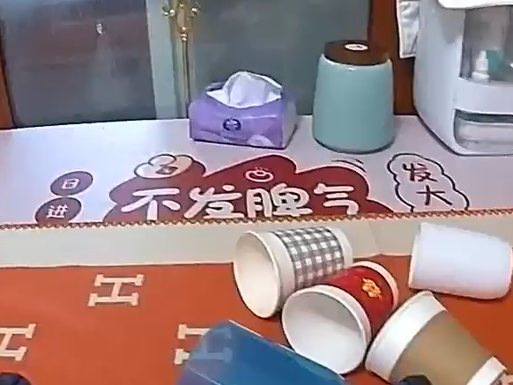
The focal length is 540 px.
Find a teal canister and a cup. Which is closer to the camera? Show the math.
Teal canister: pixel (353, 106), depth ~ 69.3 cm
Cup: pixel (334, 321), depth ~ 39.4 cm
Compare the depths: 39.4 < 69.3
Answer: cup
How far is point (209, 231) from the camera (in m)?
0.583
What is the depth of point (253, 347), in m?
0.364
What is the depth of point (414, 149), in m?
0.735
